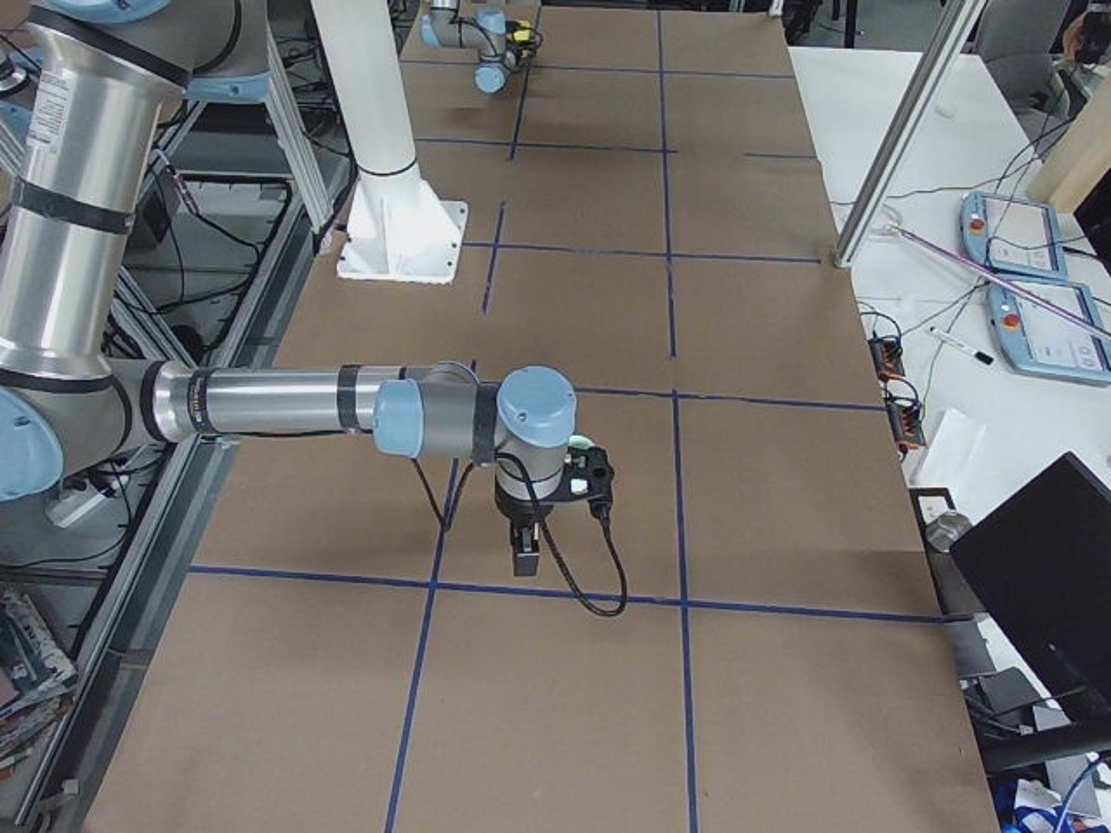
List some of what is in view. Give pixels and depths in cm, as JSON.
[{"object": "grabber reacher tool", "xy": [936, 247], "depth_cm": 164.2}, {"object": "aluminium profile post", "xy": [955, 35], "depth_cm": 101.7}, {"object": "black laptop", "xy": [1040, 561], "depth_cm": 82.4}, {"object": "silver metal cylinder", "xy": [946, 528], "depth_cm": 109.9}]
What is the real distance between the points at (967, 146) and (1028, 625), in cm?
158.2
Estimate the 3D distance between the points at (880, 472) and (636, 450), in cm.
43.6
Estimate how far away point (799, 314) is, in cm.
136.5
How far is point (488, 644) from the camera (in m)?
0.974
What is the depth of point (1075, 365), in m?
1.400
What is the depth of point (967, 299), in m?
1.527
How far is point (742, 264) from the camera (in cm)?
145.2
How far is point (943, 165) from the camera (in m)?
1.853
